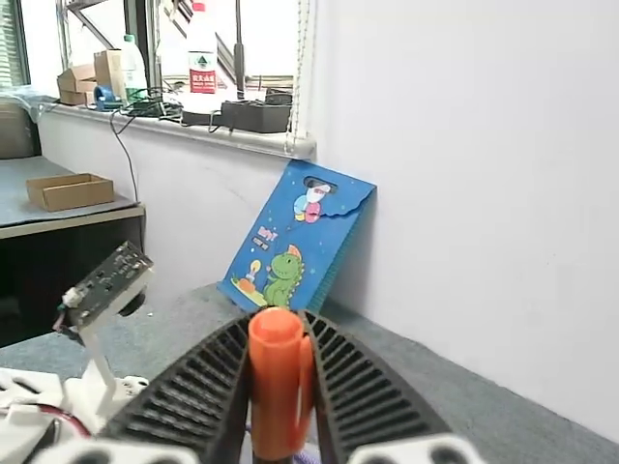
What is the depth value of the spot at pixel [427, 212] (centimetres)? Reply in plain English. In camera coordinates, the spot at pixel [427, 212] has a depth of 60.6 centimetres.
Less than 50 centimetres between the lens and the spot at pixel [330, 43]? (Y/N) N.
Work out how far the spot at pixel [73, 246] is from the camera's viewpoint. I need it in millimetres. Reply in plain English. Looking through the camera, the spot at pixel [73, 246] is about 1462 millimetres away.
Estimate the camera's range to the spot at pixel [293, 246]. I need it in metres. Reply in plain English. Seen from the camera, the spot at pixel [293, 246] lies at a depth of 0.708 metres.
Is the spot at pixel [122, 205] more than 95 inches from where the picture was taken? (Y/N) N.
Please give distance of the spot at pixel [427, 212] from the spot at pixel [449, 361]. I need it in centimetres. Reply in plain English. The estimated distance from the spot at pixel [449, 361] to the spot at pixel [427, 212] is 21.0 centimetres.
